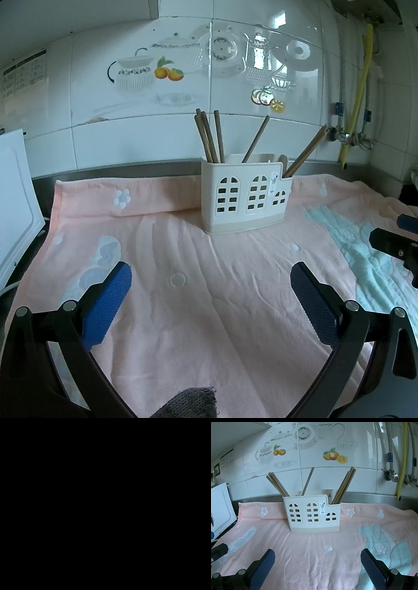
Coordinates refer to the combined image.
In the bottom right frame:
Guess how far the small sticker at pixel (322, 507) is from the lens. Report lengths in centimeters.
I'd estimate 34.5 cm.
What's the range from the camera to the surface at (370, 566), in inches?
Maybe 3.0 in.
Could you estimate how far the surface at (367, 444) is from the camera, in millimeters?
About 353 mm.
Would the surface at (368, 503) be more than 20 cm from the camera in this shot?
yes
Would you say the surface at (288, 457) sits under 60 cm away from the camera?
yes
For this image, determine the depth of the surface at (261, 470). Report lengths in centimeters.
Somewhere near 47.2 cm.
